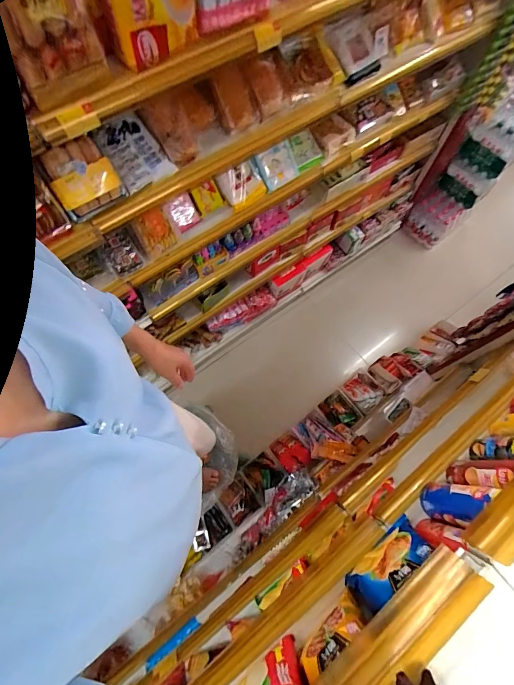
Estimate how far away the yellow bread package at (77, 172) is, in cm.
75.6
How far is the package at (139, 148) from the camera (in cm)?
82.1
